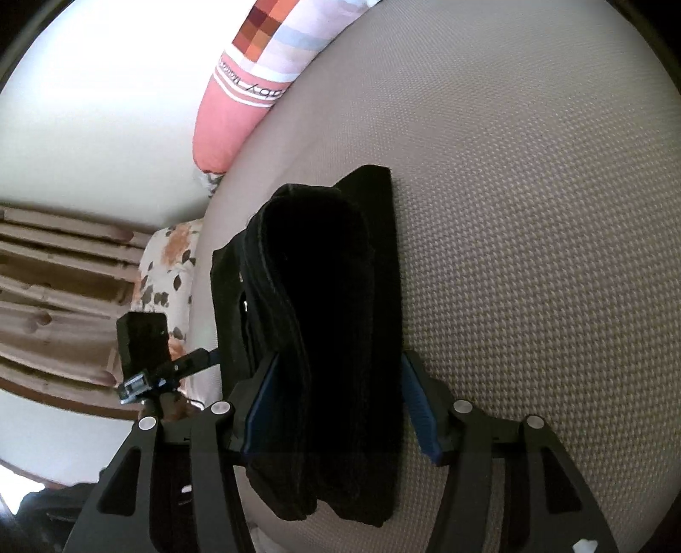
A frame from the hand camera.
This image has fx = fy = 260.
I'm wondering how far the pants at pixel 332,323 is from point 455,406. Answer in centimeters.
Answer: 6.6 centimeters
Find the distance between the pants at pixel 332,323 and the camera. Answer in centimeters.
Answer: 12.1 centimeters
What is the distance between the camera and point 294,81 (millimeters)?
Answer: 355 millimeters
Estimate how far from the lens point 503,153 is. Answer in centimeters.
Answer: 9.1 centimeters
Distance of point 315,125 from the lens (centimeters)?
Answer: 24.8 centimeters
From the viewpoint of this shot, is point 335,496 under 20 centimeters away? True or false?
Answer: True
